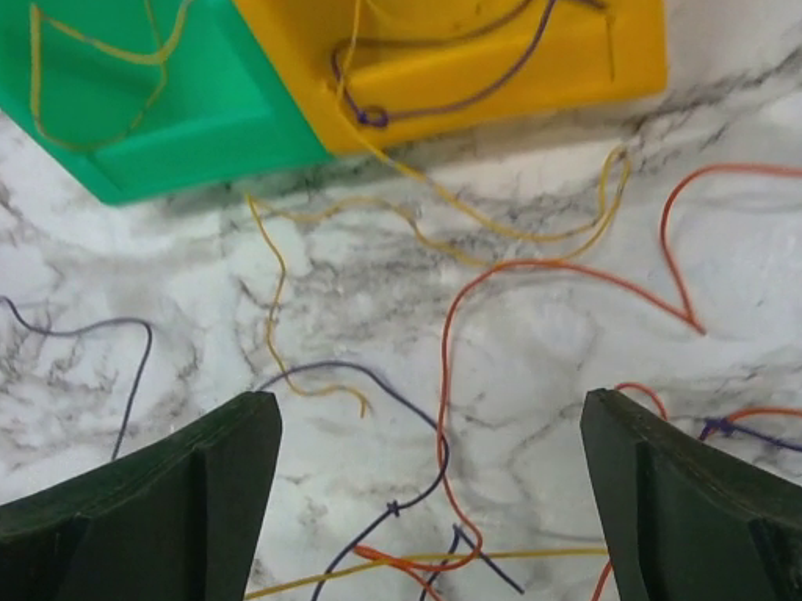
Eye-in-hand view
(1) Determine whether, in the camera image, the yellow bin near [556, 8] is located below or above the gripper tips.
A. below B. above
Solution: B
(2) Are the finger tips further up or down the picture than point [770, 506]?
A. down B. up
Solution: B
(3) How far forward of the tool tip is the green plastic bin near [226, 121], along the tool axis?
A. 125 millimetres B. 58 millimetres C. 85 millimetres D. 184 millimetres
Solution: A
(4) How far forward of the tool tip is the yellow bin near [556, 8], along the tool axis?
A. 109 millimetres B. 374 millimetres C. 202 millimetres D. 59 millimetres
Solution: A
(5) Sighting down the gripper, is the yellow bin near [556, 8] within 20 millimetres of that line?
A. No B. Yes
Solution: A
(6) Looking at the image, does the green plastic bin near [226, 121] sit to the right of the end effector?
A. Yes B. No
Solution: B
